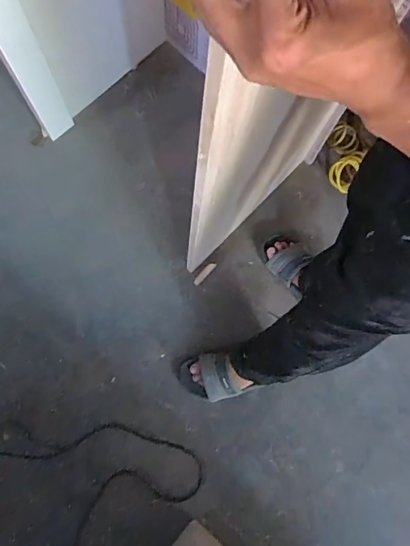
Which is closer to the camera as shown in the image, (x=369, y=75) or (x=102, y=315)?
(x=369, y=75)

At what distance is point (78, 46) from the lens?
3.728ft

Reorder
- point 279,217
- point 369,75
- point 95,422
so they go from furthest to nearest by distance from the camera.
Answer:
point 279,217 > point 95,422 > point 369,75

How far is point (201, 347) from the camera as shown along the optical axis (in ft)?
3.535

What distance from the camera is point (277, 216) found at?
1.162 m

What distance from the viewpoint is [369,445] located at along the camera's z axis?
1058mm

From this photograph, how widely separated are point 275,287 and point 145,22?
0.835m

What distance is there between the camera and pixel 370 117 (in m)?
0.270

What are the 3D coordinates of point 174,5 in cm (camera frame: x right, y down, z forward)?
(-8.7, -75.0, 118.9)

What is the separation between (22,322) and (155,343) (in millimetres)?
342

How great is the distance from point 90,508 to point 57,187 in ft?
2.680

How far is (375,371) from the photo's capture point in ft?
3.633

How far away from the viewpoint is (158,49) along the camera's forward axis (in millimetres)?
1256

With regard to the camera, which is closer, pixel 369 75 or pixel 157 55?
pixel 369 75

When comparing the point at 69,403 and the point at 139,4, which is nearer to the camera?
the point at 69,403

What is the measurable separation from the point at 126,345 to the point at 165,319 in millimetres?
119

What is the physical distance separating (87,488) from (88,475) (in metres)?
0.029

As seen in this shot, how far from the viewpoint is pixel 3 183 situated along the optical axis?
3.825 feet

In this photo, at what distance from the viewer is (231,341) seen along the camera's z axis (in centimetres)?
107.3

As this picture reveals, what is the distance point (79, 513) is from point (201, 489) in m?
0.277

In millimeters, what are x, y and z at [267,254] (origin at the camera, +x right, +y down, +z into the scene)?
(163, -48, 1113)

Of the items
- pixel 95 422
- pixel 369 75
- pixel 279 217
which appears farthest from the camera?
pixel 279 217

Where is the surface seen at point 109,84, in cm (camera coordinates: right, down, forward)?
(-28.1, -55.3, 123.8)
